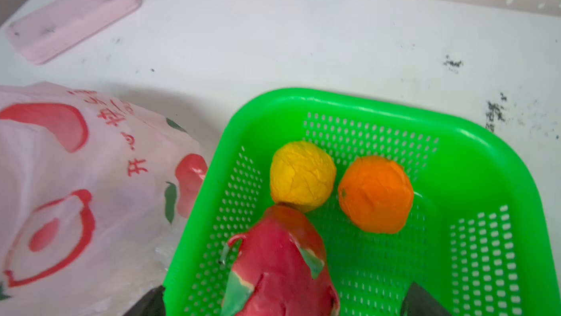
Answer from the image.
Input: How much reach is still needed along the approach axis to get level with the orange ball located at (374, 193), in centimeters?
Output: Still 14 centimeters.
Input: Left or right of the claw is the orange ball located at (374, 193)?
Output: From what I can see, right.
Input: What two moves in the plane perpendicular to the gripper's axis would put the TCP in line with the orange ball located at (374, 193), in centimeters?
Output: Go 8 centimeters right and 6 centimeters down.
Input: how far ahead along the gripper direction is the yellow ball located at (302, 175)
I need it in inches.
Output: 6 inches ahead.
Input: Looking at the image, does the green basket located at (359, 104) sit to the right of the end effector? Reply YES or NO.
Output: YES
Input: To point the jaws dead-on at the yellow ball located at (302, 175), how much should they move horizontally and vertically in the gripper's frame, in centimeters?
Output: The gripper should go 2 centimeters right and 5 centimeters down.
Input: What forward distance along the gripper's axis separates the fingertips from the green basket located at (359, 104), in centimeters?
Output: About 18 centimeters, forward only.
